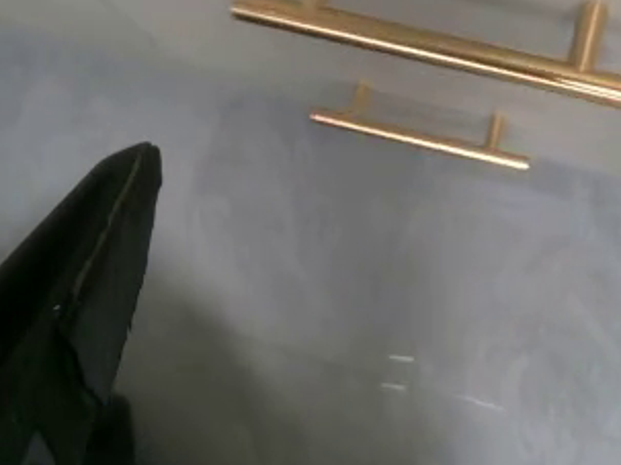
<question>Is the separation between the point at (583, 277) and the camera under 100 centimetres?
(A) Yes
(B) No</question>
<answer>A</answer>
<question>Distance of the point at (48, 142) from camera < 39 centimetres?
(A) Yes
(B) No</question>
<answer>B</answer>
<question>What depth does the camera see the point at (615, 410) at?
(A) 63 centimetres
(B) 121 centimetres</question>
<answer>A</answer>
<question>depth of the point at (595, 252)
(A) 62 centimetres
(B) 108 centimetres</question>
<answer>A</answer>
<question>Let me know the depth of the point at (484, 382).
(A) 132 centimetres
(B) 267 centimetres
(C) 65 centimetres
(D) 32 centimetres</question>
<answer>C</answer>
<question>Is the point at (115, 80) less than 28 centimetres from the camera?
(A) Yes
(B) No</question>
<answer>B</answer>
